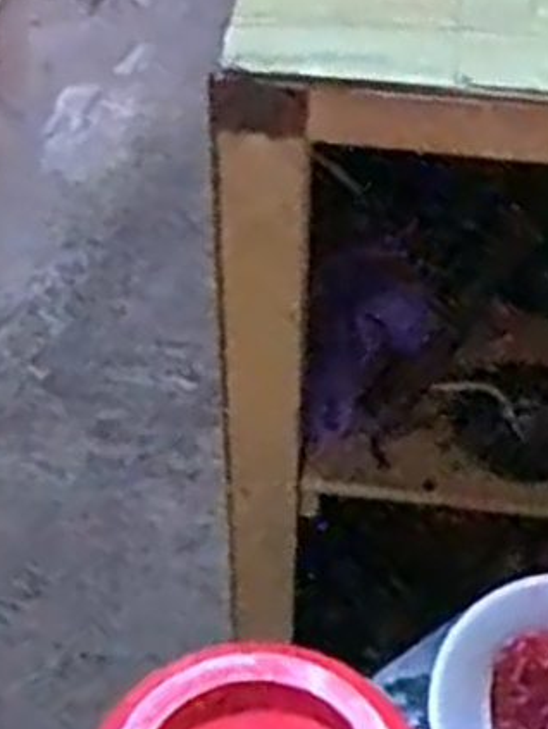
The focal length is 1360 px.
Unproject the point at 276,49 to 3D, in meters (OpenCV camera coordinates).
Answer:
(0.001, -0.148, 0.638)

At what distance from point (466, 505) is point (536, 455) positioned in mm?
56

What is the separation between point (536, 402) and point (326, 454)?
139 mm

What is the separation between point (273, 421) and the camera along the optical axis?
856 millimetres

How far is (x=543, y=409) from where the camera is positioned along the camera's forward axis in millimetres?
878

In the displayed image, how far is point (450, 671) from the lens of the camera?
0.72m

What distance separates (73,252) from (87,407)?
27.1 centimetres

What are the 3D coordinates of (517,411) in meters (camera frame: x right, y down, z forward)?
(0.157, 0.030, 0.882)

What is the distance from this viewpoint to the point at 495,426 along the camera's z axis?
2.897 ft

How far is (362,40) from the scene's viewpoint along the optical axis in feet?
2.11

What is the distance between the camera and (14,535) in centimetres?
171.0

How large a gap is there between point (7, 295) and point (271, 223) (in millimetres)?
1294

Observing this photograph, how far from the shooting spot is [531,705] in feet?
2.38

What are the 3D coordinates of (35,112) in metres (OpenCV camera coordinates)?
(-0.383, -0.404, 2.175)

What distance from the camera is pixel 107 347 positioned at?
1894mm

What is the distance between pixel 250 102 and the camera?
2.159ft
